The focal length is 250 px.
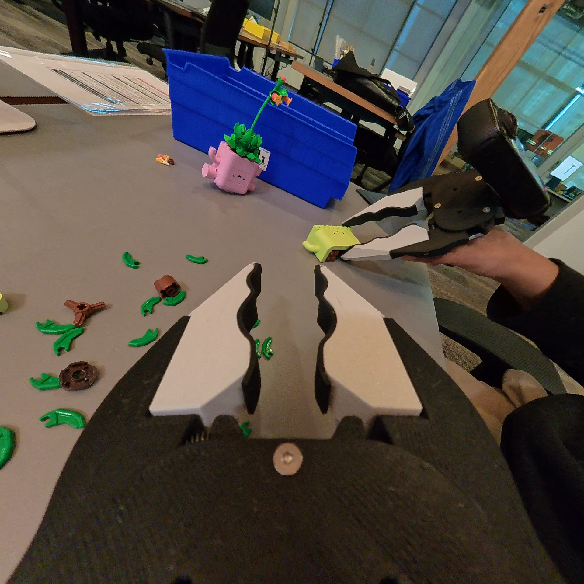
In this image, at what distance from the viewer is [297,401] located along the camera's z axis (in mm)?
177

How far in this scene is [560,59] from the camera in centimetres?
373.4

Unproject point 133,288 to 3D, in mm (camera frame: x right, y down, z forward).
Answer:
(-123, -3, 190)

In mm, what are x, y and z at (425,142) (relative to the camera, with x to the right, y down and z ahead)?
(917, -1023, 1680)

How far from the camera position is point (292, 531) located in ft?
0.135

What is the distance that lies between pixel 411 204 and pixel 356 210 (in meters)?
0.195

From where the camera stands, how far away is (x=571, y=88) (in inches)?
149.63

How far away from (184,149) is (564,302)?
521 mm

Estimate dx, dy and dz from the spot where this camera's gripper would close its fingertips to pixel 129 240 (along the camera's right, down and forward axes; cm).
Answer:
(-14.6, -3.2, 6.7)

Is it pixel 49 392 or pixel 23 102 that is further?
pixel 23 102

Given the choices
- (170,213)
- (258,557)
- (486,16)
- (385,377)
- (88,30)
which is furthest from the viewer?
(486,16)

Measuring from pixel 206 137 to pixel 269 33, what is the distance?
13.733 feet

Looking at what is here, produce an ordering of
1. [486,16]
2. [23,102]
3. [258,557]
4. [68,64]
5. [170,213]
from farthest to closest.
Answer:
[486,16] > [68,64] > [23,102] > [170,213] > [258,557]

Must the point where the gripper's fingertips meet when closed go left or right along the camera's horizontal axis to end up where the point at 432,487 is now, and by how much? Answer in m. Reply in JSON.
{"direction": "right", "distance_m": 0.027}

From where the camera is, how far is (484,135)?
17.1cm

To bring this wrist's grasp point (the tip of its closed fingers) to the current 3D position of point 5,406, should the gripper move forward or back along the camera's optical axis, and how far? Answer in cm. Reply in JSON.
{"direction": "back", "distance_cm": 3.2}

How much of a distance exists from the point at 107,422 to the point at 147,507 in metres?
0.026

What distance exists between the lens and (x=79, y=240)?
0.200 meters

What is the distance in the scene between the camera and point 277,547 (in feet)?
0.130

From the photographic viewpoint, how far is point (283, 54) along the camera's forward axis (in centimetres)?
371.4

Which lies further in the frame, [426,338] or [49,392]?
[426,338]

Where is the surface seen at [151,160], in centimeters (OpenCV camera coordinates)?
(-18.5, -17.3, 32.2)

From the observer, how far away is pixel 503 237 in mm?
267

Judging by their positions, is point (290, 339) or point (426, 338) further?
point (426, 338)

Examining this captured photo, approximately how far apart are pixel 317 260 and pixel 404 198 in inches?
4.89

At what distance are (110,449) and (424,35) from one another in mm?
7277

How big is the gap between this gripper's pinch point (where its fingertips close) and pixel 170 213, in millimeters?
187
